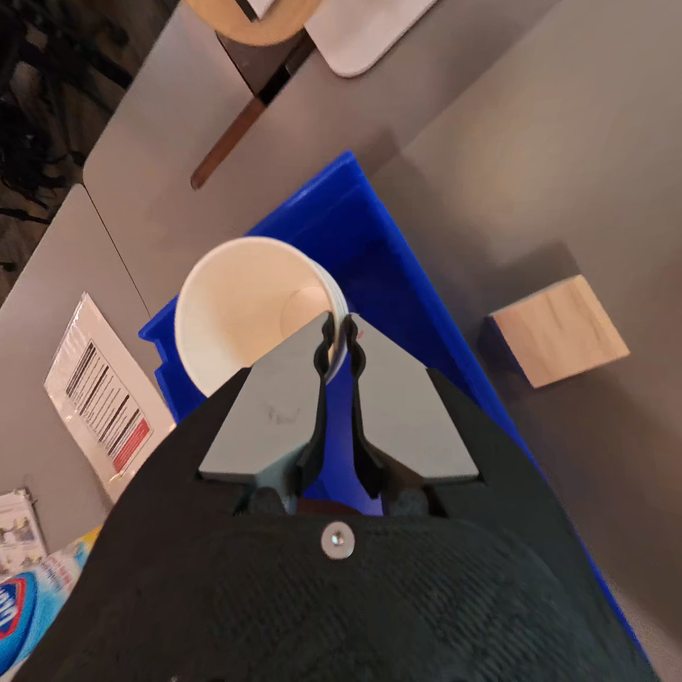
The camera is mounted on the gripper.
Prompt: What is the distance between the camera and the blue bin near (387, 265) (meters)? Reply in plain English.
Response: From the lens, the blue bin near (387, 265) is about 0.251 meters away.

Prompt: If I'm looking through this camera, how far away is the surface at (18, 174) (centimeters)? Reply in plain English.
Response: From the lens, the surface at (18, 174) is about 168.6 centimeters away.

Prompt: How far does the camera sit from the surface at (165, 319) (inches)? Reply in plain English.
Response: Looking through the camera, the surface at (165, 319) is about 8.8 inches away.

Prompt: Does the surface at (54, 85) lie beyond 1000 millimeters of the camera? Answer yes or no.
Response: yes

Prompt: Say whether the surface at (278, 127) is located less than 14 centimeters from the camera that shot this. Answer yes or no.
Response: no

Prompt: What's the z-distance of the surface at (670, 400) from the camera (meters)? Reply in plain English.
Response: The camera sees the surface at (670, 400) at a depth of 0.189 meters.

